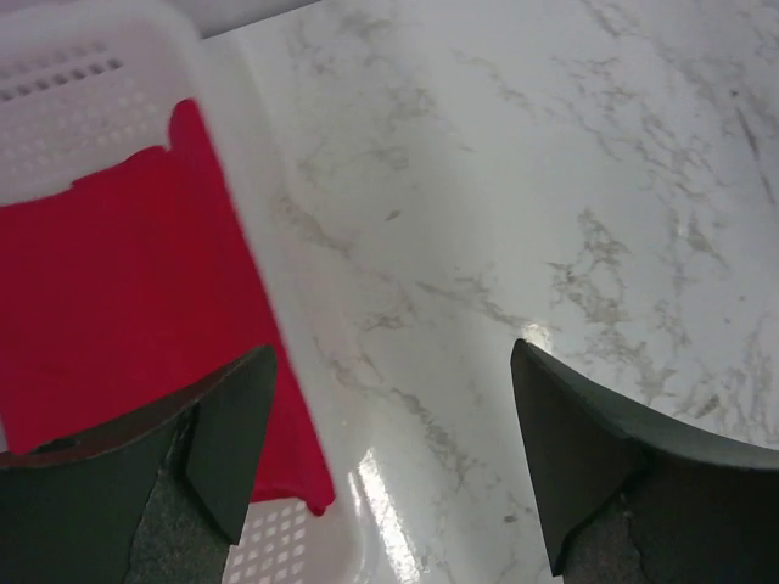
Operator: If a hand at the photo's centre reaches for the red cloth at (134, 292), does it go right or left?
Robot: left
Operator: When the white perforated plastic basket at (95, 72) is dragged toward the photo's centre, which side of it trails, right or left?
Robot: left
